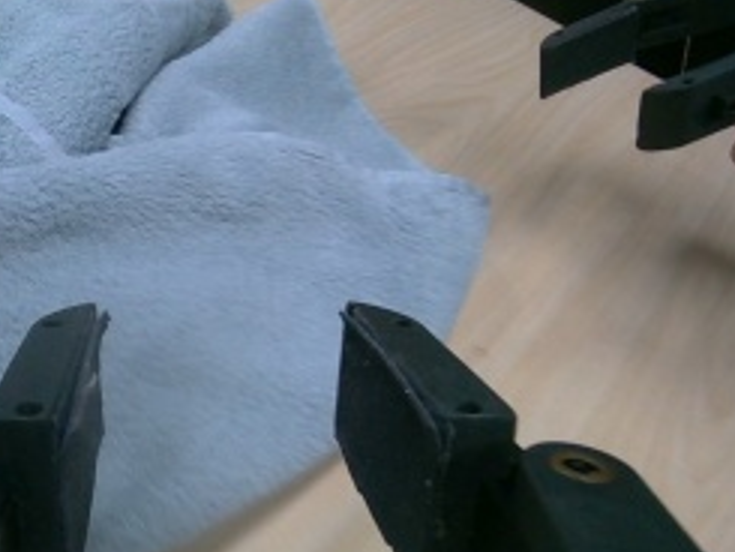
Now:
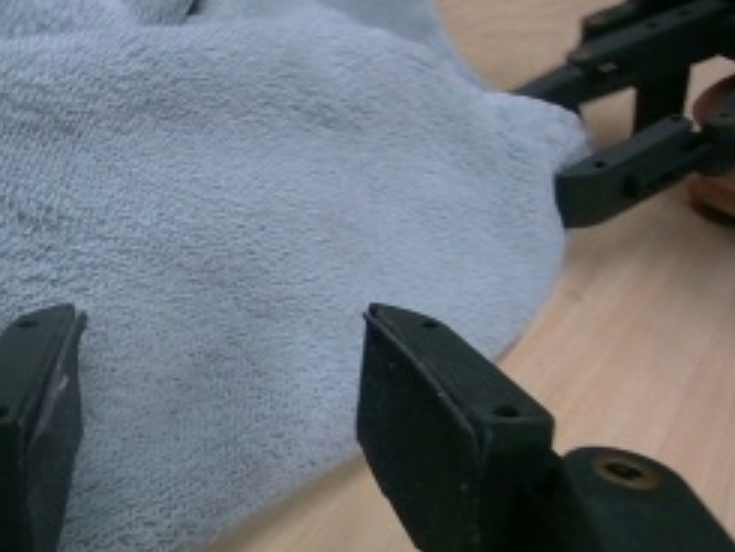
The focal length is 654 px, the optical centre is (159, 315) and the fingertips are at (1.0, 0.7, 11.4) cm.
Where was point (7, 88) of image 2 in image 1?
out of view
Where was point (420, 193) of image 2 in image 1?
[316, 268]
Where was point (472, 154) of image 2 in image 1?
[365, 229]
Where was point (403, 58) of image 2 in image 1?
[295, 154]
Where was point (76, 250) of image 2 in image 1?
out of view
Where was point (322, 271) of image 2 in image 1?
[215, 343]
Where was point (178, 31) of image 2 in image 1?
[86, 161]
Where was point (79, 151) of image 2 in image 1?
out of view
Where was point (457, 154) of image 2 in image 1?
[351, 230]
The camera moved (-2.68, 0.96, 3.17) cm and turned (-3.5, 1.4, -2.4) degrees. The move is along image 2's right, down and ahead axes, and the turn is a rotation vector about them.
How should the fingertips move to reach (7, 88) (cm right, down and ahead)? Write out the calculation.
Same point in image 1: out of view, so can't triangulate
Depth by eye ≈ 12.1 cm
Right of the camera = (x - centre x) · depth / focal length = (7 - 159) · 12.1 / 654 = -2.8 cm
Down from the camera = (y - centre y) · depth / focal length = (88 - 315) · 12.1 / 654 = -4.2 cm
From the fingertips = (right, down, depth) - fingertips = (-2.8, -4.2, 12.1) - (1.0, 0.7, 11.4) = (-3.8, -4.9, 0.7) cm
Would closing now pinch that exact spot? no
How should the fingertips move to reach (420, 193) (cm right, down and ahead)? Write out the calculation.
Same point in image 1: (316, 268)
Lens distortion: small
With the camera's turn undone = (316, 268) rotated by (3.5, -1.4, 2.4) degrees = (303, 234)
Shift in x = 303 - 420 = -117 px
Pixels from centre = 303 - 159 = 144 px
Depth = (focal length · move right - pixels from centre · move ahead) / shift = (654 · (-2.68) - 144 · 3.17) / (-117) = (-1752.72 - 456.48) / (-117) = -2209.2 / (-117) = 18.9 cm
Right of the camera = (x - centre x) · depth / focal length = (420 - 159) · 18.9 / 654 = 7.5 cm
Down from the camera = (y - centre y) · depth / focal length = (193 - 315) · 18.9 / 654 = -3.5 cm
From the fingertips = (right, down, depth) - fingertips = (7.5, -3.5, 18.9) - (1.0, 0.7, 11.4) = (6.5, -4.2, 7.5) cm
Would closing now pinch that exact spot? no
